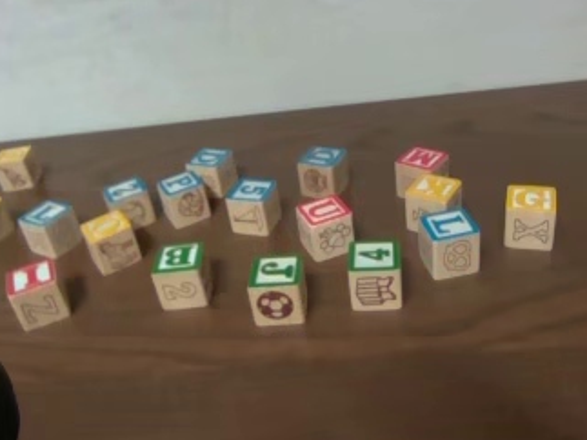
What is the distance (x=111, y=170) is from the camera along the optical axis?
0.562 m

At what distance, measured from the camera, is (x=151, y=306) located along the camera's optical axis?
1.264 ft

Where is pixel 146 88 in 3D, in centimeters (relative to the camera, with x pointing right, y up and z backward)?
(-15.4, 13.9, -61.6)

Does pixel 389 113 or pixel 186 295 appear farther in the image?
pixel 389 113

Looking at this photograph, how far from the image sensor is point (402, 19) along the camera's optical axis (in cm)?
56.5

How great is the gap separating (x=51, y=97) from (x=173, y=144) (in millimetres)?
153

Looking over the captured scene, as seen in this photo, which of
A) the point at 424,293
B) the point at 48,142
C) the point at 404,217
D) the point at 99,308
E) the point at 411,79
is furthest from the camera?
the point at 48,142

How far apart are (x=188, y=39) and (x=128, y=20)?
6.1 centimetres

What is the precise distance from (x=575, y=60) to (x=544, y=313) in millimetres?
355

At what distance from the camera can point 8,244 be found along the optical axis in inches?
18.62

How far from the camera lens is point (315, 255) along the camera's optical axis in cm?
39.7

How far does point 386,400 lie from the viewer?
0.299 metres

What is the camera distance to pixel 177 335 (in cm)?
35.9

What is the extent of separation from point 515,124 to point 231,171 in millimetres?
258

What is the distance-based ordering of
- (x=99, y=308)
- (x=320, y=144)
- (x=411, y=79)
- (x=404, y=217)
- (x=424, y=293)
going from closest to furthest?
(x=424, y=293)
(x=99, y=308)
(x=404, y=217)
(x=320, y=144)
(x=411, y=79)

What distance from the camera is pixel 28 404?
33.1 centimetres

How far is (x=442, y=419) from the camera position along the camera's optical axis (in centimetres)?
28.5

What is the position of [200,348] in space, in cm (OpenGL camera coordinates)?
(-5.4, -7.4, -34.8)

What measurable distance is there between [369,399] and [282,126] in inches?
13.59

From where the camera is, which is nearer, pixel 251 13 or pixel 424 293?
pixel 424 293

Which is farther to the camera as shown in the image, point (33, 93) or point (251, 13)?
point (33, 93)

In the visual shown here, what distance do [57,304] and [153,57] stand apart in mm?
310

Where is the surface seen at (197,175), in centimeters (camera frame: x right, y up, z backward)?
(-7.5, 3.5, -46.1)
